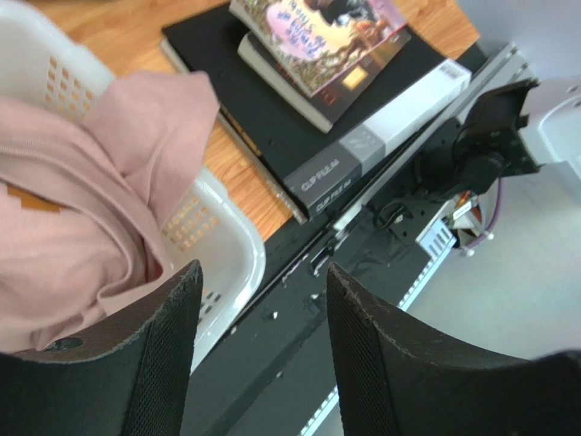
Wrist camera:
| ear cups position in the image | no ear cups in view |
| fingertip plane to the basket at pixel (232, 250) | 8.9 centimetres |
